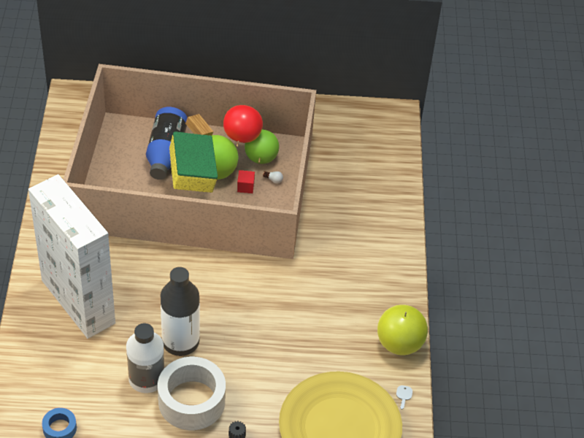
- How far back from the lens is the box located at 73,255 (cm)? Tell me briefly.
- Looks like 210 cm.
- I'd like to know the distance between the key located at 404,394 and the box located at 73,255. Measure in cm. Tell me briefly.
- Estimated: 57 cm.
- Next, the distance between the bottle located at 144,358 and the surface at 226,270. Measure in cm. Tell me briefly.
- Estimated: 29 cm.
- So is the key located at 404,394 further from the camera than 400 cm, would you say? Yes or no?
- No
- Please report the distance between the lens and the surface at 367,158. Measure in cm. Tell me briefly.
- 254 cm or so.
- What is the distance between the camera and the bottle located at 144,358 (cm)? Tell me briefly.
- Somewhere near 211 cm.
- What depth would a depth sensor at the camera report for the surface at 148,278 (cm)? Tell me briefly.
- The surface at 148,278 sits about 233 cm away.
